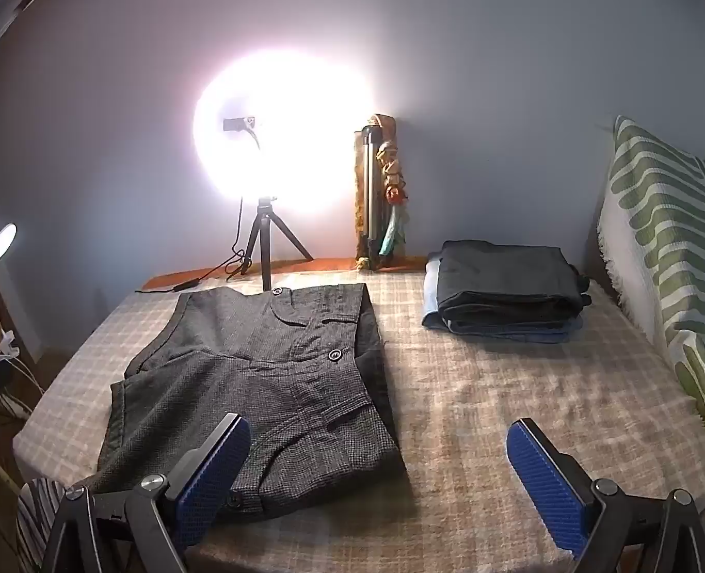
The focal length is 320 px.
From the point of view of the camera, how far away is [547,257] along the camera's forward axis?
0.479 m

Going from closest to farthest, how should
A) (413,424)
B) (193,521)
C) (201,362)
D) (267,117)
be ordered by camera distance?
(193,521), (413,424), (201,362), (267,117)

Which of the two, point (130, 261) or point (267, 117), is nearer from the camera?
point (267, 117)

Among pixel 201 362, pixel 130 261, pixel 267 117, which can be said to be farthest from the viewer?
pixel 130 261

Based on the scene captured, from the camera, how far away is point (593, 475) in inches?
8.67

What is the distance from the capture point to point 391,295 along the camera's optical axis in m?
0.570

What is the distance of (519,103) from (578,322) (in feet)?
1.512

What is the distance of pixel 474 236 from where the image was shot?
0.685 m

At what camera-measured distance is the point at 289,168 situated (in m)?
0.646

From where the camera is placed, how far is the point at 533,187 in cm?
60.9

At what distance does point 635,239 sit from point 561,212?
20.2 centimetres

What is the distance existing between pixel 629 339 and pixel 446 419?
401mm

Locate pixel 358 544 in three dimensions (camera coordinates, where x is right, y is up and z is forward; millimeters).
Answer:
(1, -222, 211)

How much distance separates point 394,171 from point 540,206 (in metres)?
0.356

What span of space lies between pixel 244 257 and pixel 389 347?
41.9 cm

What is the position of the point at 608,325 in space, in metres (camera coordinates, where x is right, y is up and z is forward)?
(0.465, -0.058, 0.439)

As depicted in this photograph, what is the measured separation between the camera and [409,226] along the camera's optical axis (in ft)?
2.274

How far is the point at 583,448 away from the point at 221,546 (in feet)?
1.304

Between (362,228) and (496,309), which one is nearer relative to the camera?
(496,309)

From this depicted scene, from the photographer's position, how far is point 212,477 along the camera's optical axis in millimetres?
75

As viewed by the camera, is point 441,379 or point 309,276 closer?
point 441,379

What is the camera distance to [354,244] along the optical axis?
72.2cm

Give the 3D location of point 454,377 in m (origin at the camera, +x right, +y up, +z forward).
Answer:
(0.131, -0.115, 0.381)
